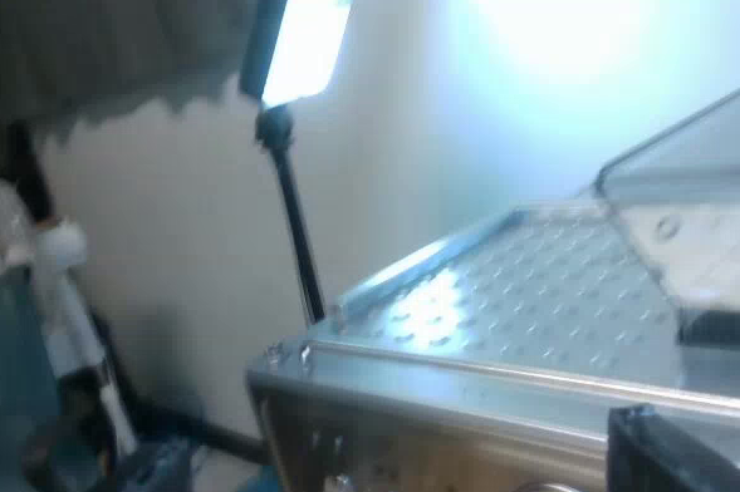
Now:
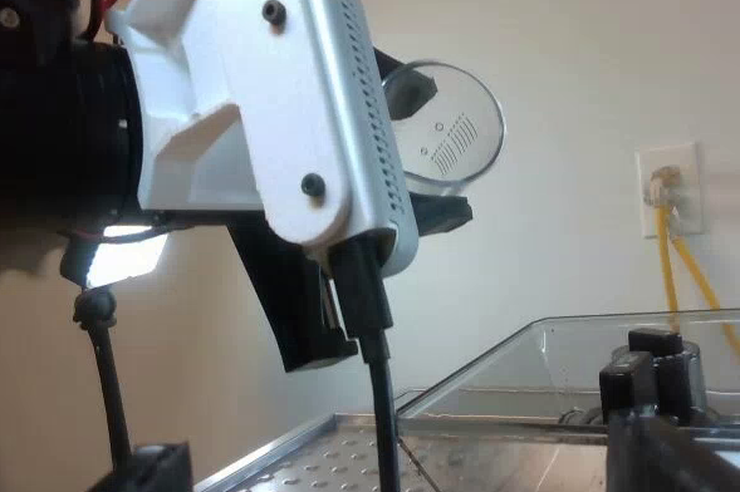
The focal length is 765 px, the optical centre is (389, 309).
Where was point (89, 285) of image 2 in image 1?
[267, 103]
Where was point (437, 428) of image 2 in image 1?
[647, 187]
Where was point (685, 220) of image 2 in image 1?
out of view
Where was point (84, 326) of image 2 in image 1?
[266, 144]
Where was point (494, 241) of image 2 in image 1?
[695, 24]
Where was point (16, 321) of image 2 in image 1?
[204, 151]
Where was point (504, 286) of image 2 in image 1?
[705, 78]
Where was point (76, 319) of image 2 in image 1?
[258, 137]
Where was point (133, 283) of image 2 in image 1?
[308, 100]
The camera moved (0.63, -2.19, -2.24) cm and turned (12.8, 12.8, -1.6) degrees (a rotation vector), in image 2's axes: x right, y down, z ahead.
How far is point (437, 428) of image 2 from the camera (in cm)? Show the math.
Same point in image 1: (647, 187)
Lens distortion: small
Corrected for the turn = (647, 187) rotated by (-12.8, -12.8, 1.6) degrees = (466, 366)
Disparity in y = 366 - 428 = -62 px
Pixels from centre = 366 - 309 = 57 px
Depth = (focal length × move down - pixels from centre × move ahead) / disparity = (765 × (-2.19) - 57 × (-2.24)) / (-62) = (-1675.35 - (-127.68)) / (-62) = -1547.67 / (-62) = 25.0 cm
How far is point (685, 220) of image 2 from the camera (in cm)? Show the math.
Same point in image 1: out of view, so can't triangulate
Estimated depth ≈ 102.2 cm
